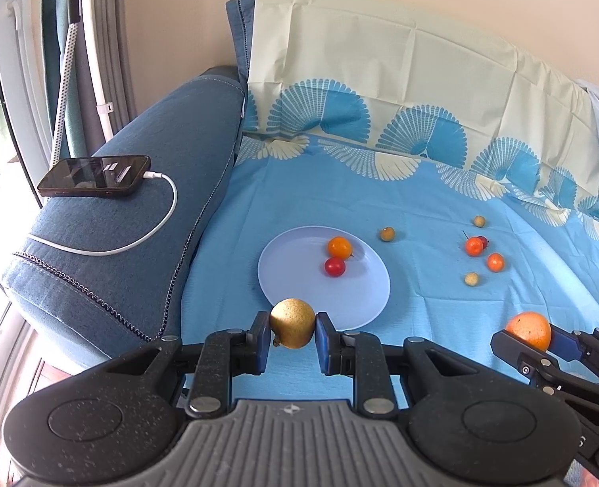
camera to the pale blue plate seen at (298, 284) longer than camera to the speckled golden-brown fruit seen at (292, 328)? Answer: yes
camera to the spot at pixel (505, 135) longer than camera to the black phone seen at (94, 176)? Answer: yes
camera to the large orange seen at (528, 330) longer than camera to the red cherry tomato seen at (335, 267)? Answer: no
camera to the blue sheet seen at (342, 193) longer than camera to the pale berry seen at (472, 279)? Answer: yes
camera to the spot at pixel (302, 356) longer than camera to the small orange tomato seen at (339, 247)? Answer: no
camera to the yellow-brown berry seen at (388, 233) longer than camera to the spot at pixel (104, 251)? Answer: yes
